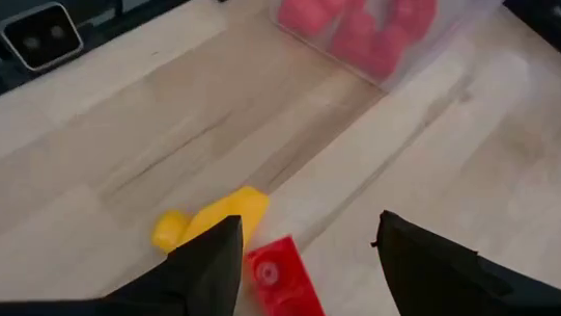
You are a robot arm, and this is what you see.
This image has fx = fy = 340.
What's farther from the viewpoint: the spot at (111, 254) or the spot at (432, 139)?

the spot at (432, 139)

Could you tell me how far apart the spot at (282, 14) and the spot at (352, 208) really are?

around 18.2 centimeters

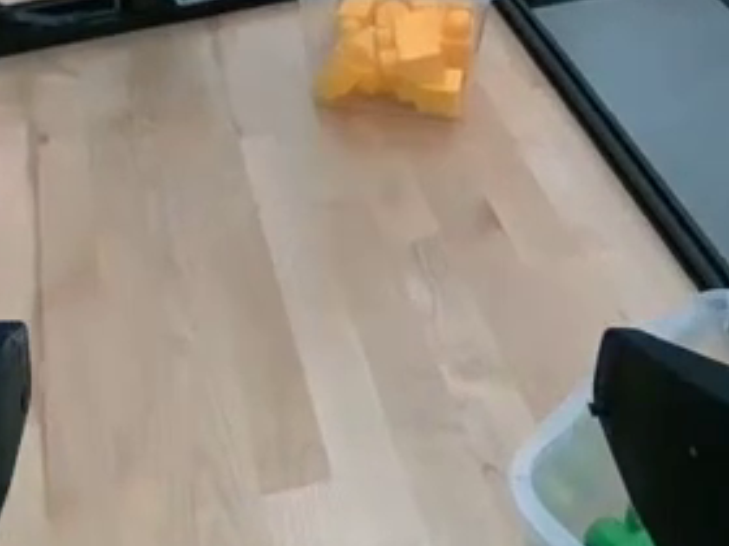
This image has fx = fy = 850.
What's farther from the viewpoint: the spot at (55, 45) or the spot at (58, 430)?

the spot at (55, 45)

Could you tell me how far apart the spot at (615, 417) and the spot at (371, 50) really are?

around 67.5 centimeters

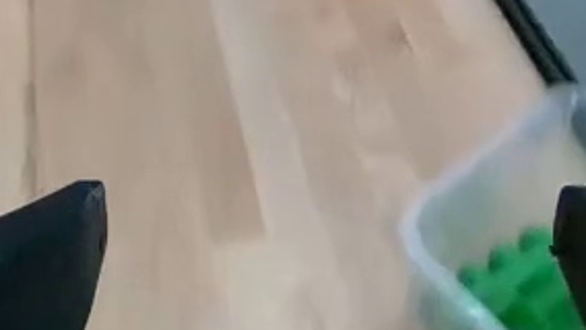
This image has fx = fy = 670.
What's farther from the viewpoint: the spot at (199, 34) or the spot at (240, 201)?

the spot at (199, 34)

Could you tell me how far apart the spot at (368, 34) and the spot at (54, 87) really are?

around 32.2 centimeters

